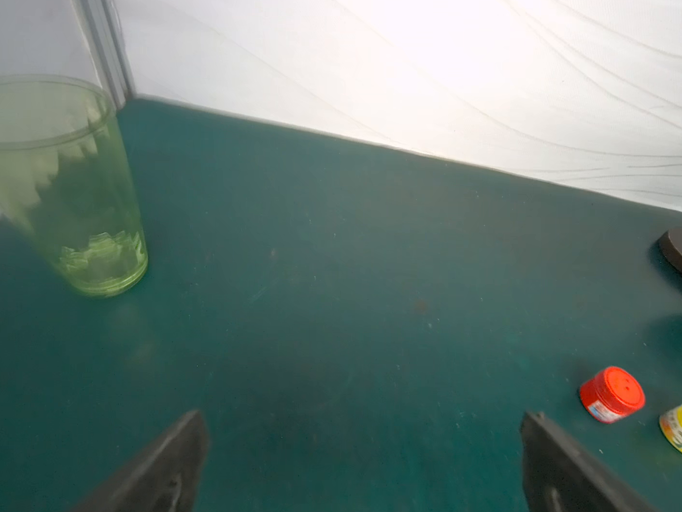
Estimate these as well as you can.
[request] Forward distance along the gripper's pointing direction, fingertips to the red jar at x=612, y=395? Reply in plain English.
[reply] Ignoring sideways offset, the red jar at x=612, y=395 is ahead of the fingertips along the tool axis by 12 centimetres.
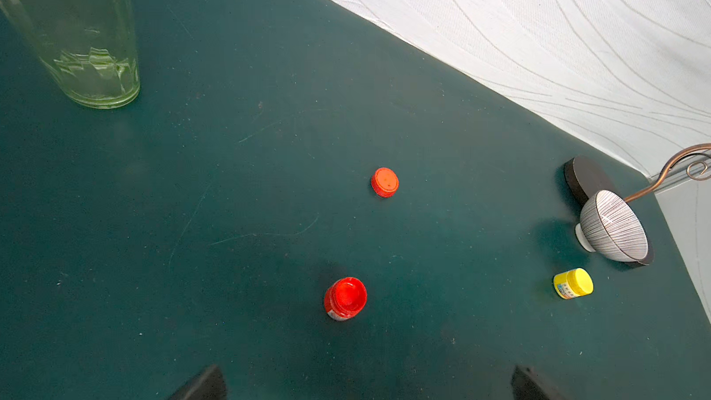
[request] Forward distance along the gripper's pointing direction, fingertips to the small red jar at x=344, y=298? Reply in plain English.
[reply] Ignoring sideways offset, the small red jar at x=344, y=298 is ahead of the fingertips along the tool axis by 14 centimetres.
